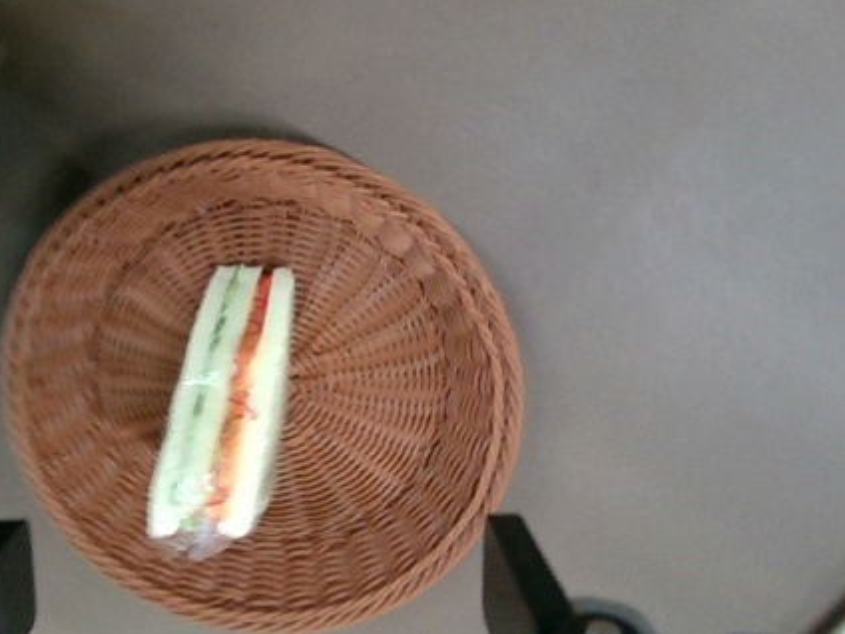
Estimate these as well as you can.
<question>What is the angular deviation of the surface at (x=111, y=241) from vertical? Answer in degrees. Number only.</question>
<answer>31</answer>
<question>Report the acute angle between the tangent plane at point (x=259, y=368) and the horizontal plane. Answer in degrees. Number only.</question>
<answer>41</answer>
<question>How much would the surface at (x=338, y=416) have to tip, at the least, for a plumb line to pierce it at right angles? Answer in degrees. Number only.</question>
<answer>3</answer>
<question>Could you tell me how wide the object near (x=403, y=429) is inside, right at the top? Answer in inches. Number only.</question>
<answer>11</answer>
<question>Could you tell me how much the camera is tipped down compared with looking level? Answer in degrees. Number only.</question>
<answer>73</answer>
